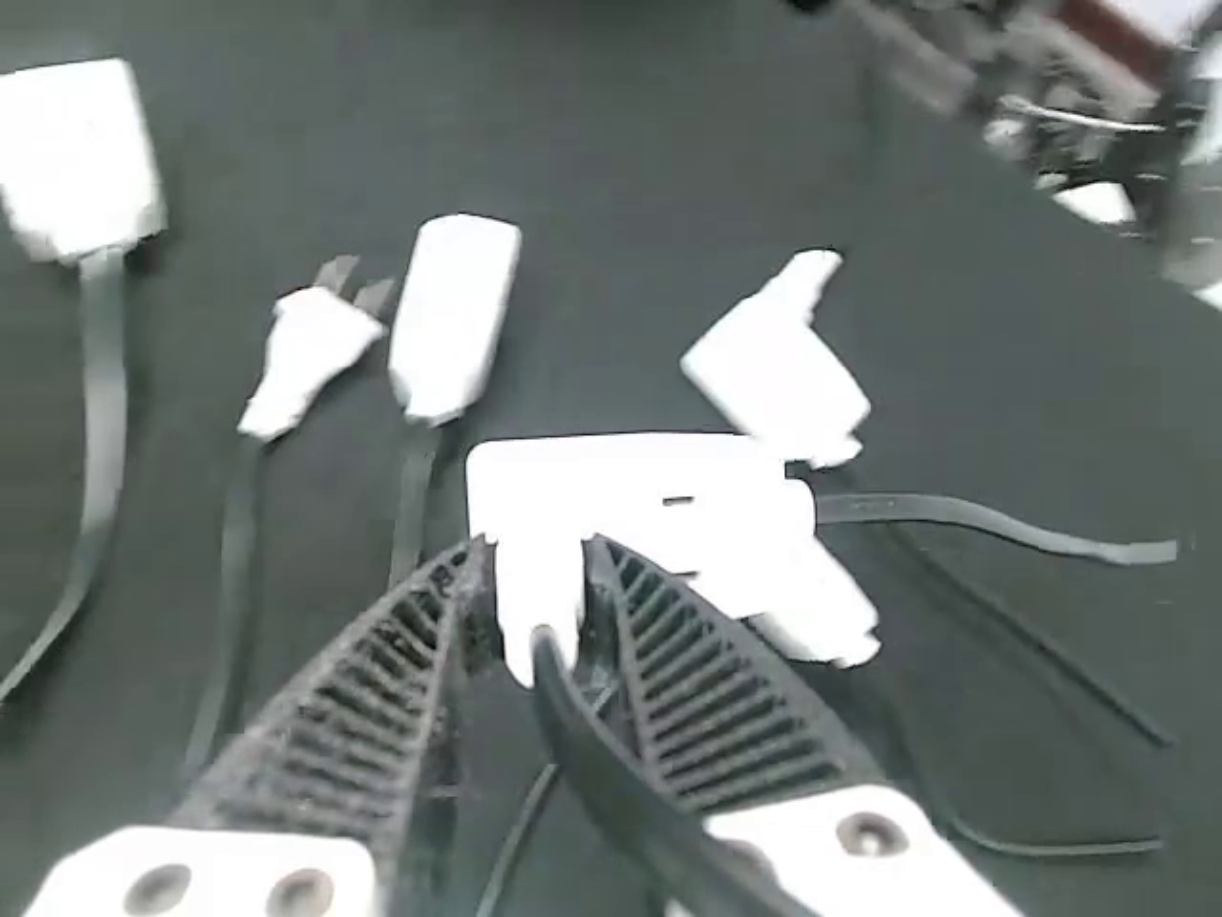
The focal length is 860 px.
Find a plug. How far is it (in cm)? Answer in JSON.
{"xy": [308, 352], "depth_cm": 25.1}
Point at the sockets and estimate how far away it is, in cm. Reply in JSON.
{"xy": [77, 155], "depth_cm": 24.0}
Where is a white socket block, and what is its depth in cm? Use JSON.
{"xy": [631, 518], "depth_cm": 13.8}
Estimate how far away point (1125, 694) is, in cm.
29.1
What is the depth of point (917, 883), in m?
0.071
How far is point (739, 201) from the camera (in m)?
0.320
